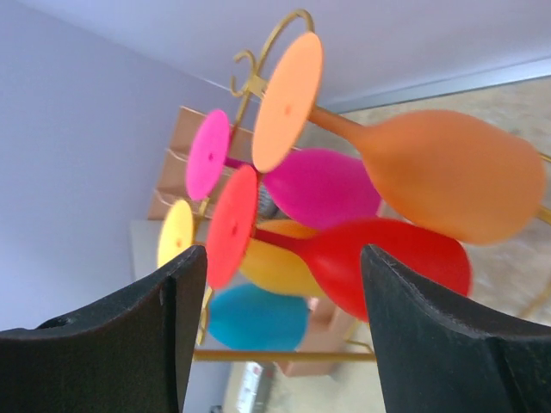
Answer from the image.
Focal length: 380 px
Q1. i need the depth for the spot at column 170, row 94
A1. approx. 0.786 metres

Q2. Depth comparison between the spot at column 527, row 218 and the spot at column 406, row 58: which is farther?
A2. the spot at column 406, row 58

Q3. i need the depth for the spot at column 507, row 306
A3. approx. 0.395 metres

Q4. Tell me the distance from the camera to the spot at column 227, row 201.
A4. approx. 0.243 metres

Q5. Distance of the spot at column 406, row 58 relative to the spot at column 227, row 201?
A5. approx. 0.412 metres

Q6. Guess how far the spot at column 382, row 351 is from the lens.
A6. approx. 0.116 metres

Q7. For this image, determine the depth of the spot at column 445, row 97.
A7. approx. 0.527 metres

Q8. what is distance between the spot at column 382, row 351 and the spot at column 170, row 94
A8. approx. 0.768 metres

